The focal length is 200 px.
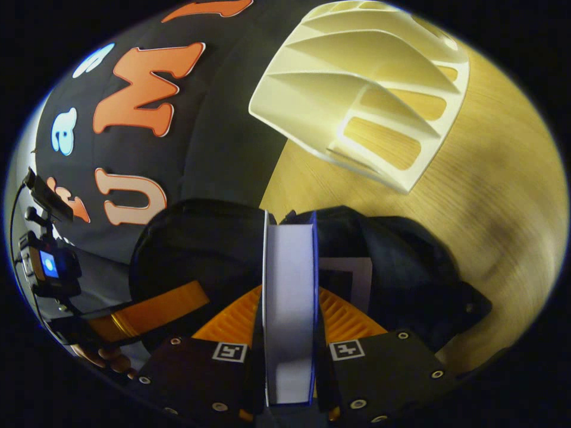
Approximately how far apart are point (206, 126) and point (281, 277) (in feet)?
1.758

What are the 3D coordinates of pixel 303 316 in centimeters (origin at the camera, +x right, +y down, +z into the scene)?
(1.1, 7.2, 10.2)

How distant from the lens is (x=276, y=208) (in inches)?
23.15

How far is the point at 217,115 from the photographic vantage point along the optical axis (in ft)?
1.484

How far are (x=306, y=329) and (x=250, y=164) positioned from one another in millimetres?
608

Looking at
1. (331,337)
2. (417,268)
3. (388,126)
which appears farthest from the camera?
(388,126)

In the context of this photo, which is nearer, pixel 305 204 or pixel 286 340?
pixel 286 340

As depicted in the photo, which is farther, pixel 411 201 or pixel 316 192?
pixel 316 192

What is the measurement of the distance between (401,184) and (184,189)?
0.642 metres

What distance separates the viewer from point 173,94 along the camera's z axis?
347 millimetres

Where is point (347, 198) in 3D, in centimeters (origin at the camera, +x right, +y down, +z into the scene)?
(10.0, -2.8, 29.5)

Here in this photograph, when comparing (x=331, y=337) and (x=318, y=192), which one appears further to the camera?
(x=318, y=192)

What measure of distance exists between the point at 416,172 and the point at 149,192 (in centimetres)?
73.6

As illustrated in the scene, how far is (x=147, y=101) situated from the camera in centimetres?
32.4

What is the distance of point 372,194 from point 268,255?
0.191 metres

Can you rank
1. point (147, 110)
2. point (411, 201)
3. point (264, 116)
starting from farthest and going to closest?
point (147, 110) → point (264, 116) → point (411, 201)

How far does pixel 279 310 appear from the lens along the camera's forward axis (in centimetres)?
10.5

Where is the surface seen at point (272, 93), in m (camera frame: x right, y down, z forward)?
(-0.022, -0.232, 0.262)

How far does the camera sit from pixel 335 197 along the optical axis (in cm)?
32.5

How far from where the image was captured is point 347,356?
5.1cm

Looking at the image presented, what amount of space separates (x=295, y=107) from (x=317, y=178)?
172 mm

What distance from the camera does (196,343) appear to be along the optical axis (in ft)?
0.192

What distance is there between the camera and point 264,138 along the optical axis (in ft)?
1.859
